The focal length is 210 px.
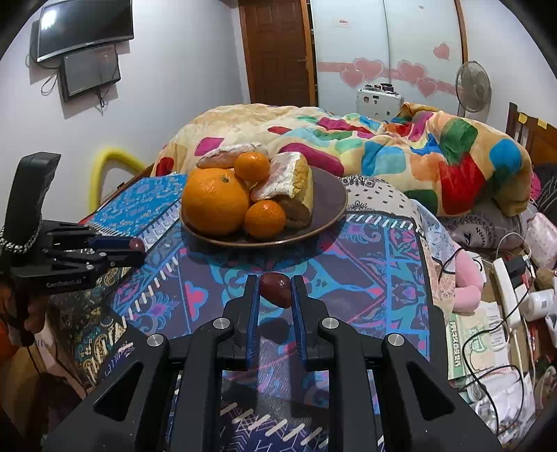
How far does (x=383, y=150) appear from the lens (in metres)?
0.49

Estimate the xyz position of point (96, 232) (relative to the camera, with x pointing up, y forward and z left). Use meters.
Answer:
(-0.002, 0.183, 0.196)

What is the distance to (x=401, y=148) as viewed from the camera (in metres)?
0.48

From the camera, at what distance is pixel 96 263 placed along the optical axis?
5.39 inches

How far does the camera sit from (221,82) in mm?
1956

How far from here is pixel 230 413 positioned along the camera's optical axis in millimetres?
89

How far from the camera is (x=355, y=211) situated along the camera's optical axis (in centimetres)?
23.2

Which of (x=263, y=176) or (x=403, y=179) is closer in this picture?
(x=263, y=176)

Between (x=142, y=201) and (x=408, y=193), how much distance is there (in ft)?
1.76

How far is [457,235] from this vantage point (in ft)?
1.28

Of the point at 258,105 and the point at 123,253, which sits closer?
the point at 123,253

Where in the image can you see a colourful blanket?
(417,149)

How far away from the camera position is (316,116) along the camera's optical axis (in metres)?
0.85

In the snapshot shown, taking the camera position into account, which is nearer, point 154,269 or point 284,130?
point 154,269

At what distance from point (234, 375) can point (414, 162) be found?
0.55 m

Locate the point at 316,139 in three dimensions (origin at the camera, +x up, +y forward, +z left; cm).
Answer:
(25.1, 54.6, -12.2)

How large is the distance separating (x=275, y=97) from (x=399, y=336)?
2863 millimetres

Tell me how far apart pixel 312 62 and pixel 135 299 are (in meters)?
2.10
